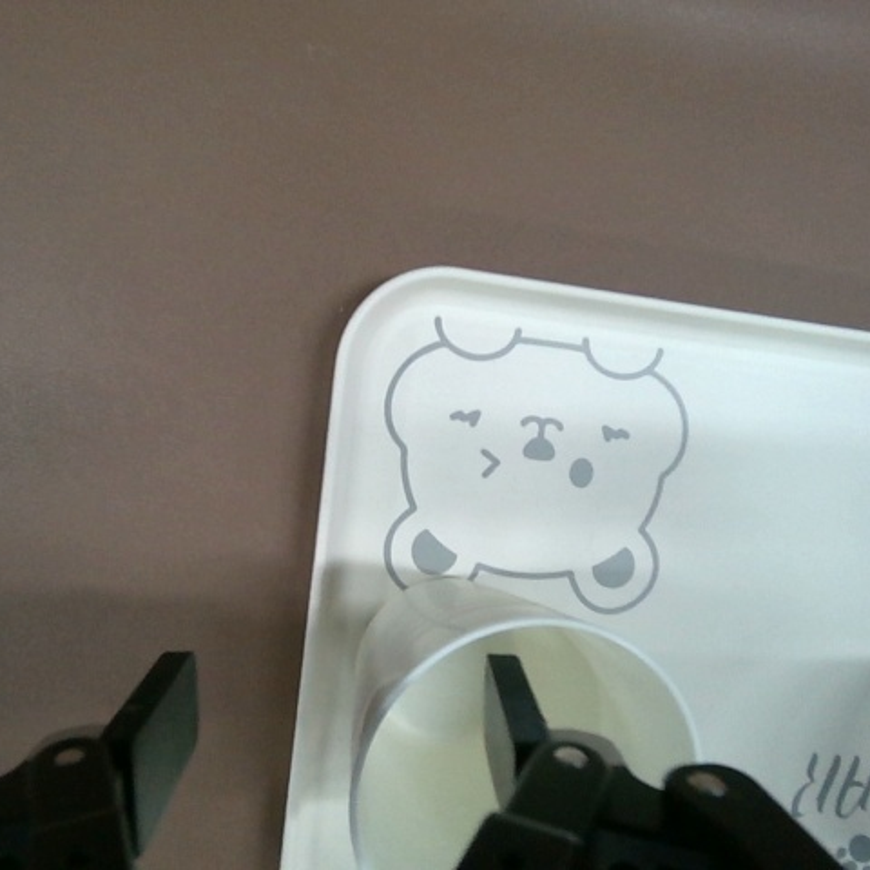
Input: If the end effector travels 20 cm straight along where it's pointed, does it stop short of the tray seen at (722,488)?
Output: no
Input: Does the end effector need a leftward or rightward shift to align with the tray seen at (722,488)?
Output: right
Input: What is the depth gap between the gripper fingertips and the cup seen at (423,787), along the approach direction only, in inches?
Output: 1.3 in
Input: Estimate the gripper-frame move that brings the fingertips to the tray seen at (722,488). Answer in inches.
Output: 4.9 in right, 1.6 in up, 3.0 in forward
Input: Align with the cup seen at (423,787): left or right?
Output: right
